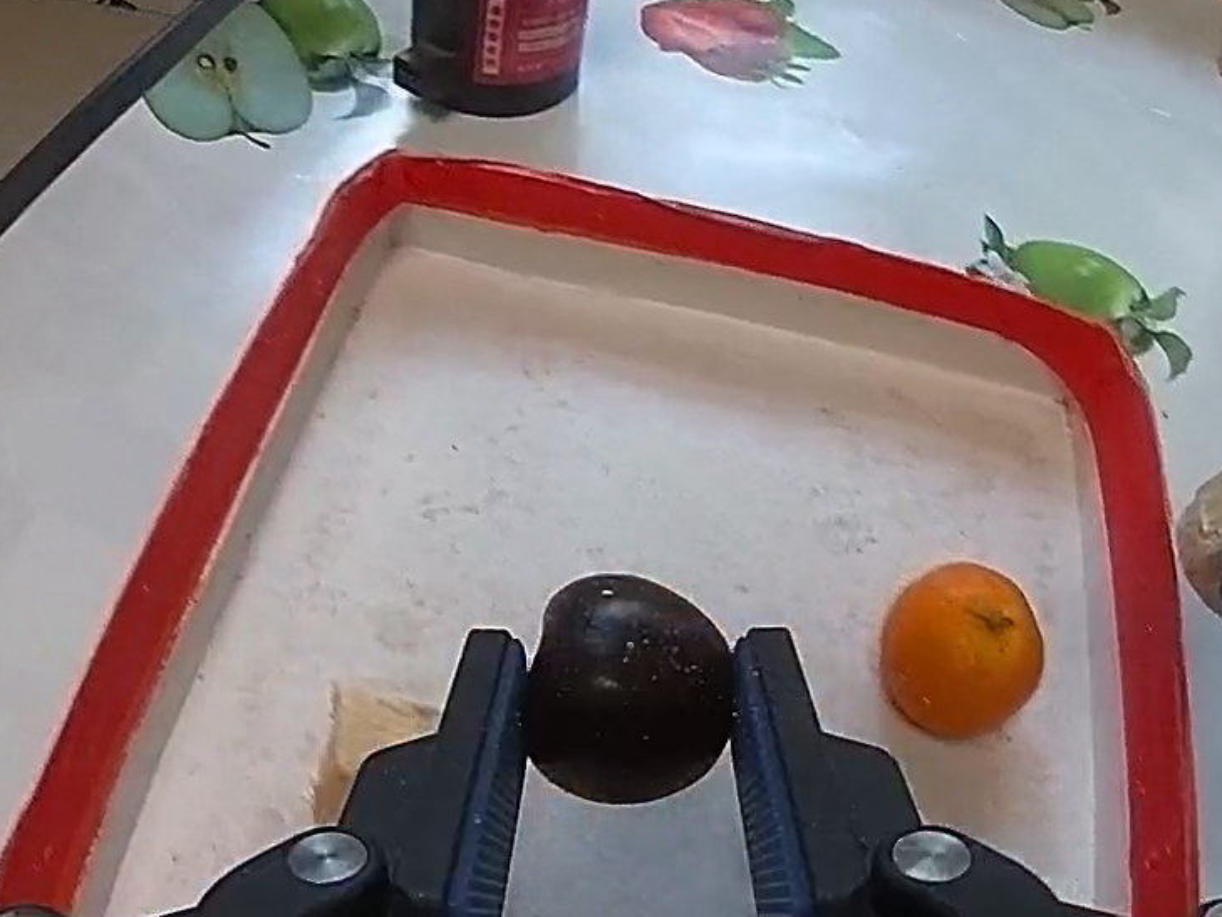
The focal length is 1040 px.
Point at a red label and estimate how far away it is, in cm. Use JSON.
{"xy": [530, 32], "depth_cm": 30.2}
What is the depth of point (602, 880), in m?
0.178
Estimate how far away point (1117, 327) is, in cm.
30.0
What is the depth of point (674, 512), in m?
0.233
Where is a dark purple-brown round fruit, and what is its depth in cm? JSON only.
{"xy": [634, 668], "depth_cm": 11.5}
